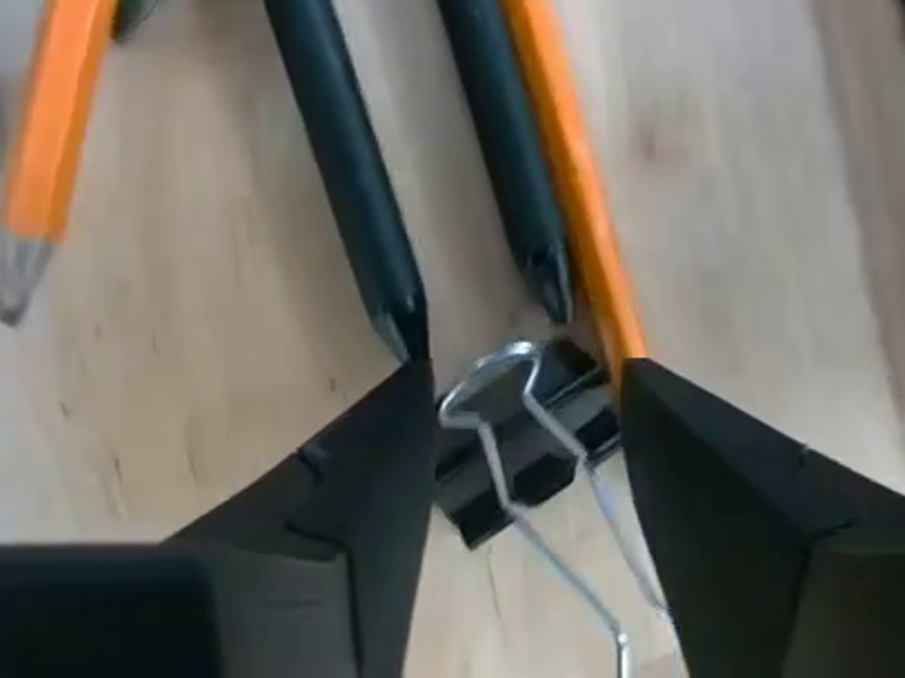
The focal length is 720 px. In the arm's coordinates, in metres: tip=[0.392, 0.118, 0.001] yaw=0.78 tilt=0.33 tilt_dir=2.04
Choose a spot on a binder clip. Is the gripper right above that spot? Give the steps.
Binder clip: pixel (519, 452)
Where the gripper would land: (531, 384)
Gap right in the picture ≈ -0.001 m
Gap up in the picture ≈ -0.011 m
Picture right, in the arm's axes = (cos(yaw), sin(yaw)) = (cos(0.78), sin(0.78)) = (0.711, 0.703)
Picture up, in the arm's axes = (-sin(yaw), cos(yaw)) = (-0.703, 0.711)
Move = gap right * picture right + gap up * picture up = -0.001 * (0.711, 0.703) + (-0.011) * (-0.703, 0.711) = (0.007, -0.009) m
Goal = tip + move = (0.392, 0.118) + (0.007, -0.009) = (0.399, 0.109) m
Distance to move = sqrt(0.007^2 + (-0.009)^2) = 0.011 m
Lined up (within 0.02 m)? 0.011 < 0.02, so yes
